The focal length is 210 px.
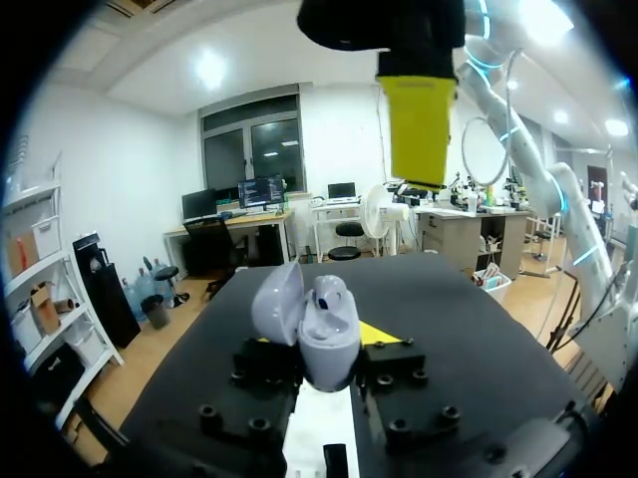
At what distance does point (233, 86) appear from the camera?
193.2cm

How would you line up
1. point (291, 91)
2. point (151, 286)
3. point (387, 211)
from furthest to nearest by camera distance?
1. point (291, 91)
2. point (151, 286)
3. point (387, 211)

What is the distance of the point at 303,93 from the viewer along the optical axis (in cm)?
235.9

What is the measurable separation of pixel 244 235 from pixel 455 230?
6.256 feet

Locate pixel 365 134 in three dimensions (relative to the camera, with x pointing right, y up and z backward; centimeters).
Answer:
(49.8, 146.8, -253.4)

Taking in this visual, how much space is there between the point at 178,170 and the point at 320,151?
206.8cm

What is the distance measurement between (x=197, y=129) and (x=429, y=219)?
3521 millimetres

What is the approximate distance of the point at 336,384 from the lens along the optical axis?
0.089 m

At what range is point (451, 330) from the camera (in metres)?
0.299

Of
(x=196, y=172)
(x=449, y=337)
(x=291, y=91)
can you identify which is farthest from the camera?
(x=196, y=172)

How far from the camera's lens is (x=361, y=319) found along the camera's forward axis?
376mm

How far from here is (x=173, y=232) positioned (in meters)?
2.034

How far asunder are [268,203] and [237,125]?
1.480 metres

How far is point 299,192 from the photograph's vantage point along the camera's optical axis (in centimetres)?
276.4

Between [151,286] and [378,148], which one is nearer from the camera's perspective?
[151,286]

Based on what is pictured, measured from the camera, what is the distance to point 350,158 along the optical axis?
8.622 feet

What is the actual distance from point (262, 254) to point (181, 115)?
8.454 ft

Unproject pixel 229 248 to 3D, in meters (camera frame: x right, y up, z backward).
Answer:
(-0.867, -0.043, -1.705)

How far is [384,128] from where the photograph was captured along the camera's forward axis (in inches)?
98.45

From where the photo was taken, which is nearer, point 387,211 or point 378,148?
point 387,211

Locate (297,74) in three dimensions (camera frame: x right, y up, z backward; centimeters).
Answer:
(-38.7, 213.1, -197.9)

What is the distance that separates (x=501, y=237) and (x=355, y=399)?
1.852 meters
